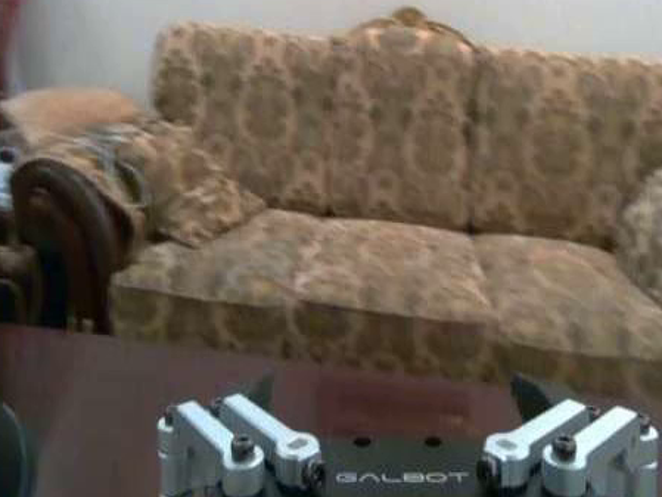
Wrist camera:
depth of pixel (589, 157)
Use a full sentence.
From the lens, pixel (589, 157) is about 1.69 m away.
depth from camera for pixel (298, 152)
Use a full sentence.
From where the picture was taken, pixel (298, 152) is about 1.88 m away.
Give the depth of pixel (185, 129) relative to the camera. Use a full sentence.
From where the picture was taken, pixel (185, 129) is about 1.86 m away.
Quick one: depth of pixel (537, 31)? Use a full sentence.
Seen from the camera, pixel (537, 31) lies at a depth of 1.95 m.
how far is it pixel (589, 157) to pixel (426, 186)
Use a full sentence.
A straight line from pixel (589, 157) to pixel (426, 186) would be 0.60 m long.
